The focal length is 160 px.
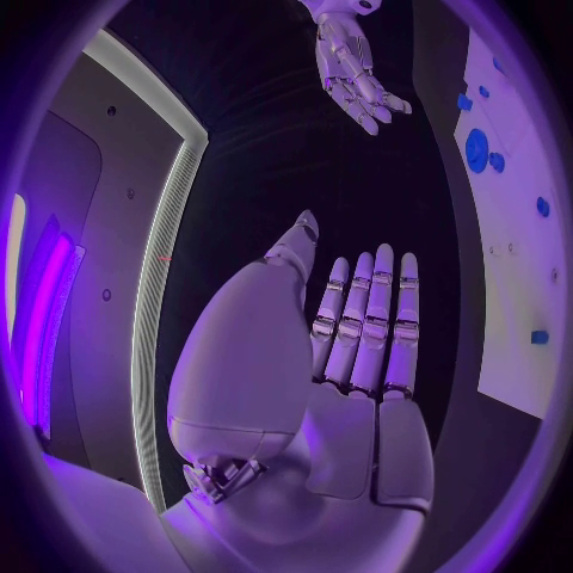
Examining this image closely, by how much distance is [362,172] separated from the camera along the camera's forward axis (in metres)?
0.680

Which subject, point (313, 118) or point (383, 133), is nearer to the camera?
point (383, 133)

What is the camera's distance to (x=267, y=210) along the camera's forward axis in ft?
2.735

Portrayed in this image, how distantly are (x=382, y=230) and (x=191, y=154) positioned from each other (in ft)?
4.984

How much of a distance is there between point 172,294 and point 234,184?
751mm

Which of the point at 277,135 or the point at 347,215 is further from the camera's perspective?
the point at 277,135

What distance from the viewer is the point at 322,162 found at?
764 mm

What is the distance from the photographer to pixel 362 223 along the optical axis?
651 mm

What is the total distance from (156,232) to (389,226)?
1.417 m

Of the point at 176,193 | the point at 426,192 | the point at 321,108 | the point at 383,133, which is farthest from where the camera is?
the point at 176,193

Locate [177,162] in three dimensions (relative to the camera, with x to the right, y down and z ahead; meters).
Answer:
(-0.908, -0.814, 1.004)

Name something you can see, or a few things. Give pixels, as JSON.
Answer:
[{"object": "board", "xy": [513, 264]}]

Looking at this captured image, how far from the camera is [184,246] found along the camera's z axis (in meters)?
1.035

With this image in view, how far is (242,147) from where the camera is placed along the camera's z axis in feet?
3.326

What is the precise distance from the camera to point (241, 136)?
1.047 meters

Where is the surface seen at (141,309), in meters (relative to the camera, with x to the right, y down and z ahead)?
(-1.004, 0.120, 0.845)

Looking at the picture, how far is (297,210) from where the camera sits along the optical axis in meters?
0.769

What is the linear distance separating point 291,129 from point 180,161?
3.031 ft
